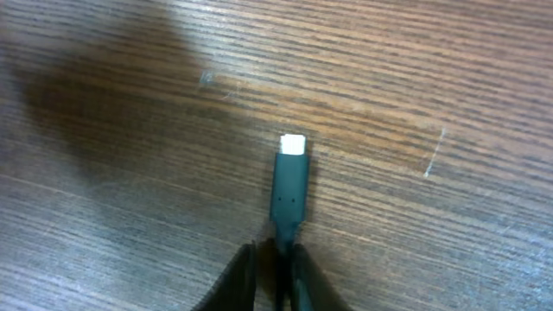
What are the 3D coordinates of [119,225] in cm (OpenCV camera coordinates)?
(-5.9, 2.7, 10.7)

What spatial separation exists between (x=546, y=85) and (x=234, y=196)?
0.112 meters

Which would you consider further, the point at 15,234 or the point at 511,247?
the point at 15,234

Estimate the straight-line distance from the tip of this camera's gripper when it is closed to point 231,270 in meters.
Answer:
0.026

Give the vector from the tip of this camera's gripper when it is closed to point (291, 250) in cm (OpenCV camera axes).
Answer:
(0.6, -0.2, 0.1)

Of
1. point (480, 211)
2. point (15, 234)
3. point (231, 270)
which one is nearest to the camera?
point (231, 270)

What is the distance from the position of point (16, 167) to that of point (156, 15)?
85 millimetres

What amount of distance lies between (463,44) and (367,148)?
0.049m

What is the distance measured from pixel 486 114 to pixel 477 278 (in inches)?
2.14

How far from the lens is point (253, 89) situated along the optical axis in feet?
0.344

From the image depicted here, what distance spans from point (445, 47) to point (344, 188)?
0.061 m

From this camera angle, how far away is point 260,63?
0.105 m

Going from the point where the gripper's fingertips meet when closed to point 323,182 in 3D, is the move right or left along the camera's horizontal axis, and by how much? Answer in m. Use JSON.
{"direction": "right", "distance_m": 0.018}

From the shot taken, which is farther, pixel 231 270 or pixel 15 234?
pixel 15 234

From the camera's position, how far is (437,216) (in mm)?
93

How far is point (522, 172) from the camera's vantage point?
0.299 ft

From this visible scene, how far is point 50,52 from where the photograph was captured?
0.386ft

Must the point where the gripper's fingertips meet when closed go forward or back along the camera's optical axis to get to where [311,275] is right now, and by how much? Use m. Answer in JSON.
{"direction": "back", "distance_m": 0.026}

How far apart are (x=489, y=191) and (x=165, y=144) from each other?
11.5 centimetres

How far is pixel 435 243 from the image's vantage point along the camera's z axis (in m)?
0.093

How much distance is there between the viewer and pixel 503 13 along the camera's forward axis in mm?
96

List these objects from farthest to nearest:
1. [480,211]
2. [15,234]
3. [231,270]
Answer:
1. [15,234]
2. [480,211]
3. [231,270]

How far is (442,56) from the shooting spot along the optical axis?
9.7 centimetres

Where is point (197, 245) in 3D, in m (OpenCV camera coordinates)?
(-0.028, 0.033, 0.103)

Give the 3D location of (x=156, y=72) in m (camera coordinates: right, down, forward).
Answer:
(-0.046, -0.032, 0.110)

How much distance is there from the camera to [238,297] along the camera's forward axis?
6.2 centimetres

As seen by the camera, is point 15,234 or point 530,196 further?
point 15,234
